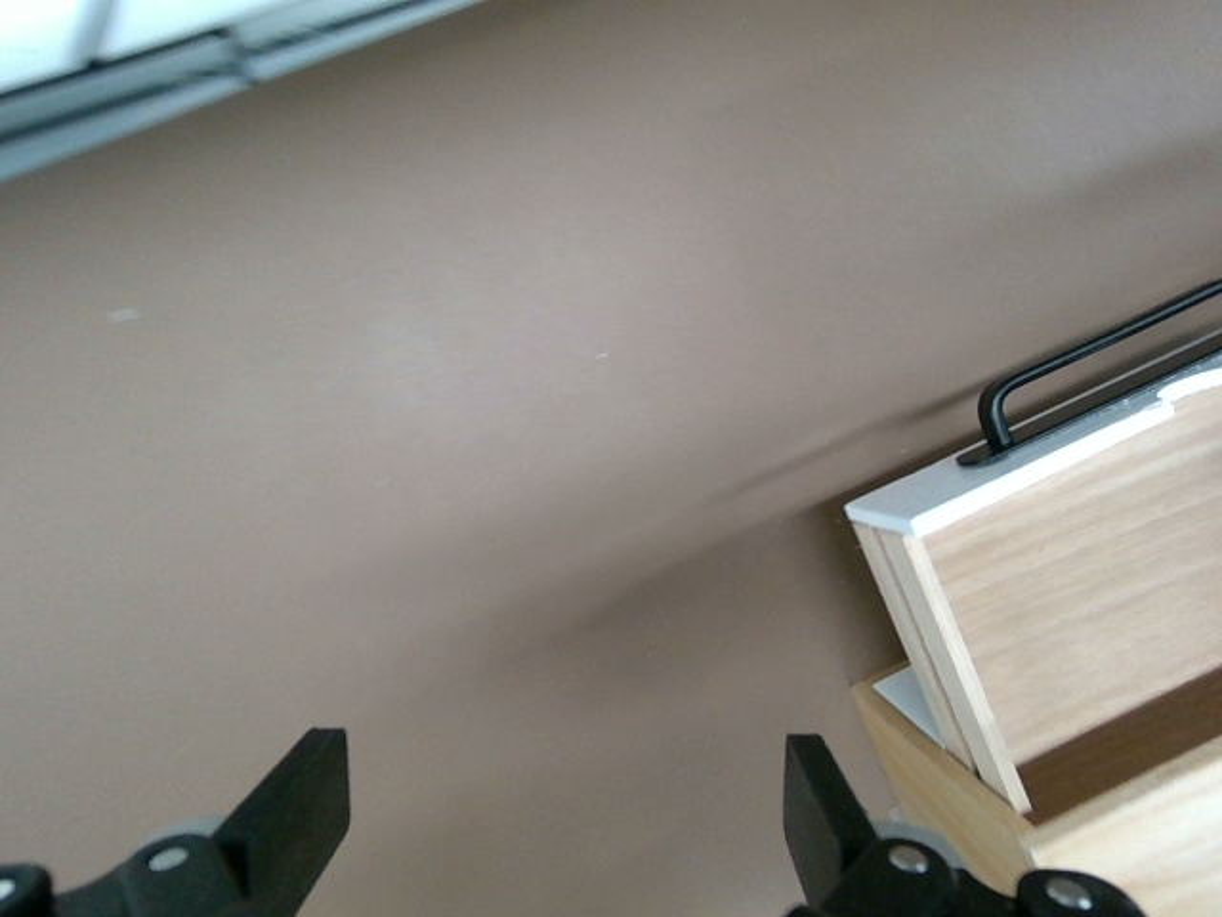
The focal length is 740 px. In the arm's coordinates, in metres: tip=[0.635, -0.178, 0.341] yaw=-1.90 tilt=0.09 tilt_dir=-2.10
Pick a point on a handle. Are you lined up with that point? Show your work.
Handle: pixel (999, 438)
Where the gripper would land: (559, 504)
Offset right in the image ≈ 0.278 m
Offset up in the image ≈ 0.042 m
Image right, in the arm's axes = (cos(yaw), sin(yaw)) = (cos(-1.90), sin(-1.90)) = (-0.323, -0.946)
Image up, in the arm's axes = (-sin(yaw), cos(yaw)) = (0.946, -0.323)
Move = offset right × image right + offset up × image up = 0.278 × (-0.323, -0.946) + 0.042 × (0.946, -0.323) = (-0.050, -0.277) m
Goal = tip + move = (0.635, -0.178) + (-0.050, -0.277) = (0.585, -0.455) m
Distance to move = √((-0.050)² + (-0.277)²) = 0.281 m
Lined up (within 0.02 m)? 0.281 ≥ 0.02, so no
